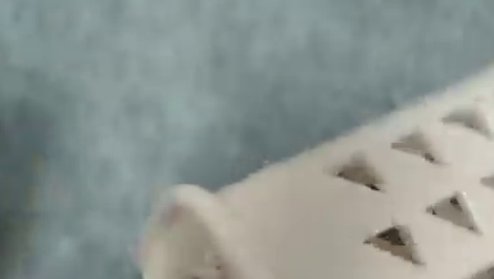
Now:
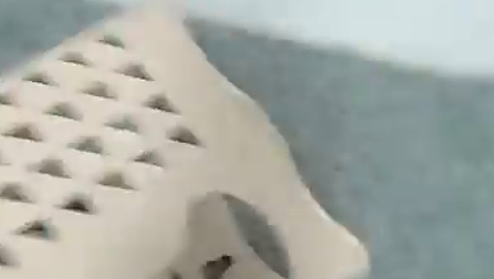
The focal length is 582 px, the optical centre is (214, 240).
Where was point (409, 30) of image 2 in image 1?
out of view
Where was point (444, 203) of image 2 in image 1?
out of view
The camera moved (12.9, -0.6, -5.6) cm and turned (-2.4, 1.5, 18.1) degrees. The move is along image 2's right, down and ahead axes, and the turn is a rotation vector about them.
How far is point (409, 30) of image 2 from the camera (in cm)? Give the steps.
In image 1: out of view, so can't triangulate
Depth by eye ≈ 28.2 cm
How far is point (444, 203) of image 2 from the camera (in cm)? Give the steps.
In image 1: out of view, so can't triangulate
Depth by eye ≈ 25.7 cm
